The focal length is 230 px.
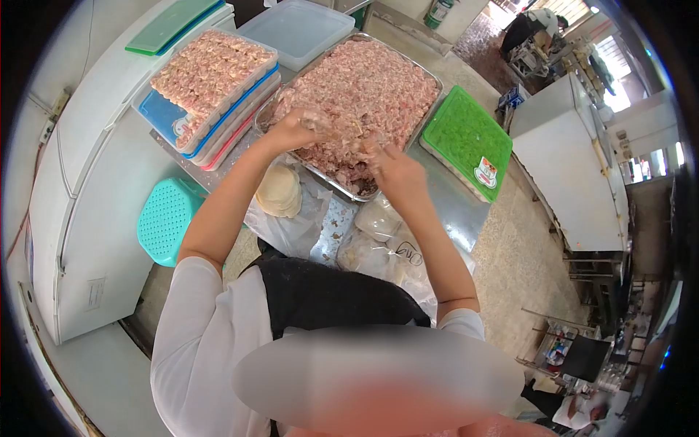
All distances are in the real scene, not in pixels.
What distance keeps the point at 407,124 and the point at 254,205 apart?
16.07 inches

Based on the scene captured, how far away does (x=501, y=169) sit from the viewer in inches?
22.94

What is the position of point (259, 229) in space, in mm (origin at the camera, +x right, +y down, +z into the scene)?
(-202, 18, 489)

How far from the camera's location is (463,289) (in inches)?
13.55

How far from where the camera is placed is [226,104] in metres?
0.354

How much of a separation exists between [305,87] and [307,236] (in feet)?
1.167

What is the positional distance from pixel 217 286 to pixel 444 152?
0.595m

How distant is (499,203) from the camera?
154.3cm

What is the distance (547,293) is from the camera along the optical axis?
163.4 centimetres

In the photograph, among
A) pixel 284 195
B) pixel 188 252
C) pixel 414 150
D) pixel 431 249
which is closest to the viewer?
pixel 188 252

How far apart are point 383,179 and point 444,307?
0.855 ft

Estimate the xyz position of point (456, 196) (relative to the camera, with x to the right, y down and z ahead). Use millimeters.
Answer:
(305, -70, 575)

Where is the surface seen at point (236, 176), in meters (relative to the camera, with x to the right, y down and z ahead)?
(-0.155, -0.063, 0.283)

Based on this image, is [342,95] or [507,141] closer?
[342,95]

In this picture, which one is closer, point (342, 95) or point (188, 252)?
point (188, 252)

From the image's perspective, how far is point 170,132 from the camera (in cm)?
34.6

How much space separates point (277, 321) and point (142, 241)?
87.0 cm

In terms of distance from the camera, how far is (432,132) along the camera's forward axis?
551 mm

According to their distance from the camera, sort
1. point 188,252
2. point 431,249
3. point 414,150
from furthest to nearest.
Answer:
point 414,150, point 431,249, point 188,252

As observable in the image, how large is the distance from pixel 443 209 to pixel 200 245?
556mm

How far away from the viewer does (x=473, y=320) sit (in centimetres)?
28.5

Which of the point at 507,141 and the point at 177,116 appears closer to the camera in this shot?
the point at 177,116

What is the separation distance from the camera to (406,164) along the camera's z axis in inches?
12.49
